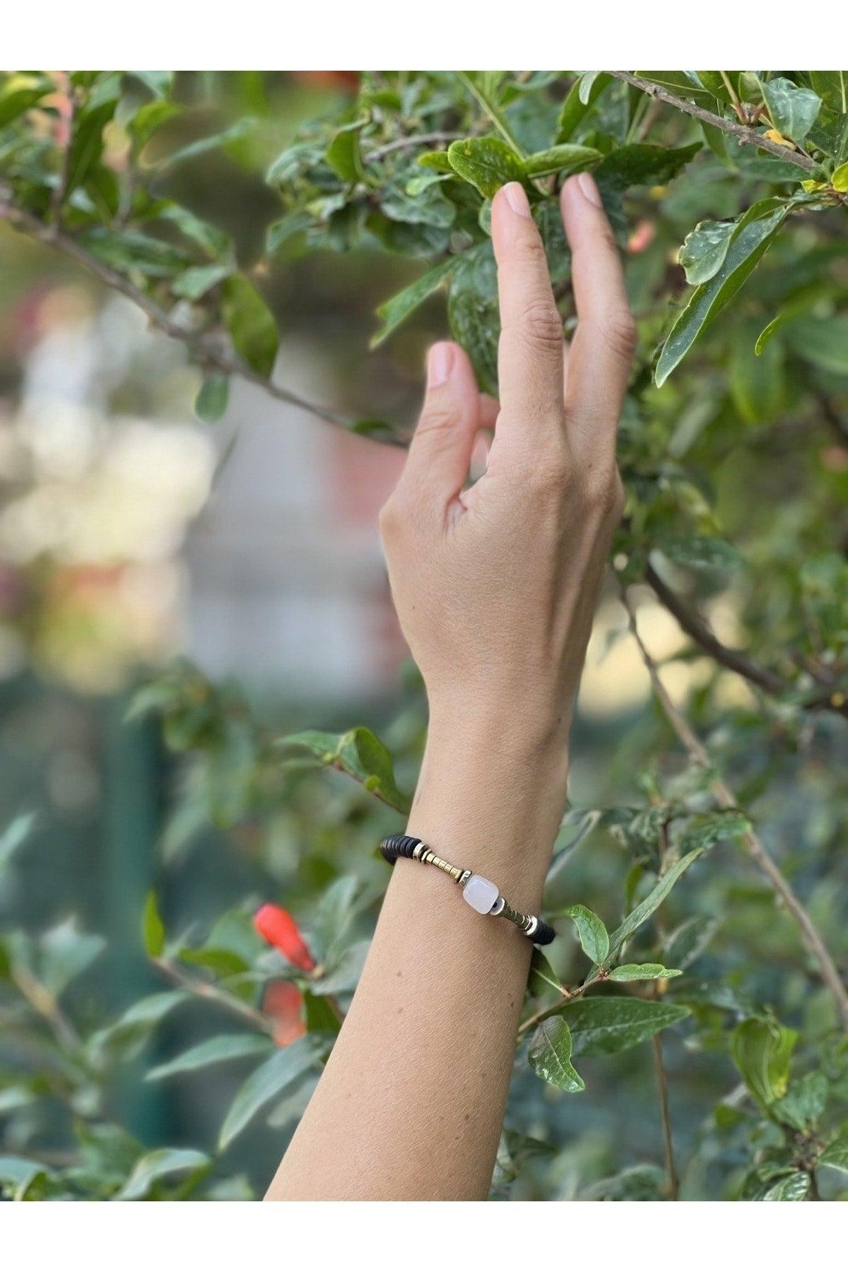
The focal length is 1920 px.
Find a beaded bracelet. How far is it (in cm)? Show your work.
Location: (469, 887)
Edge pixels: (388, 836), (553, 938)
Size in pixels = sqrt((553 - 388)^2 + (938 - 836)^2) = 194 px
True size: about 6.2 cm
Depth = focal length * true size / size in pixels = 1920 * 6.2 / 194 = 61.4 cm
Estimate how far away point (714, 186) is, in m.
0.832
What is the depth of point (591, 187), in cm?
66.5
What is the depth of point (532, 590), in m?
0.629
